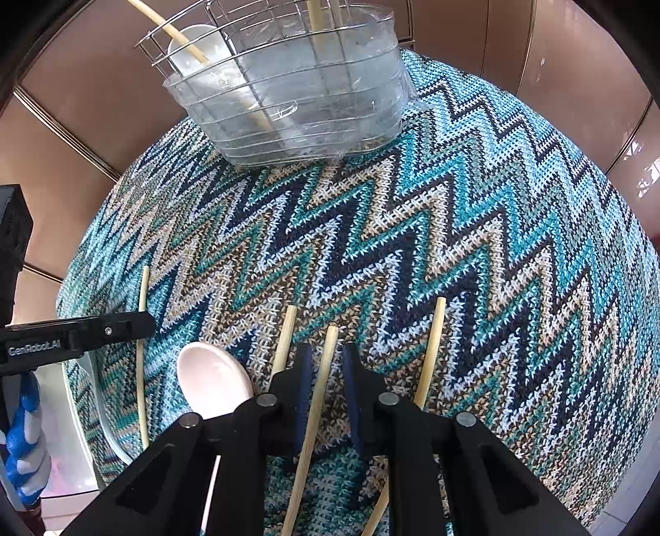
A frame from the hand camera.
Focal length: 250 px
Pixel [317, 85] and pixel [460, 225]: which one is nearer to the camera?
pixel [317, 85]
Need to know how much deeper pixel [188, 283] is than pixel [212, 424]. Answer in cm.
8.8
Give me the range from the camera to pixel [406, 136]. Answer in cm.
15.3
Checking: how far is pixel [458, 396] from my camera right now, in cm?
10.2
